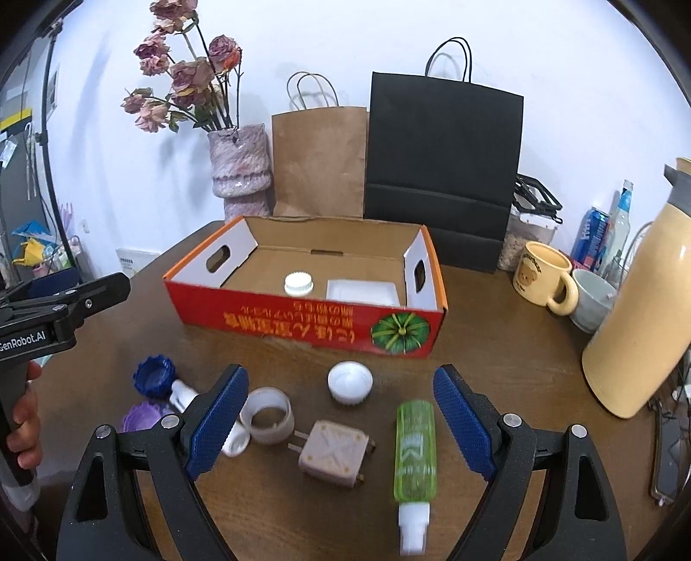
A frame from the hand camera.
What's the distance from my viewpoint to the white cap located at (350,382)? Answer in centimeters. 23.3
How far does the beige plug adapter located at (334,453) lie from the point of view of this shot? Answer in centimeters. 16.2
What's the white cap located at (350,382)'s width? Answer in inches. 1.6
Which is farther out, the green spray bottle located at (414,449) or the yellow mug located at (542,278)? yellow mug
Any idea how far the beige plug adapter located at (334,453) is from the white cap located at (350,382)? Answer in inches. 3.1
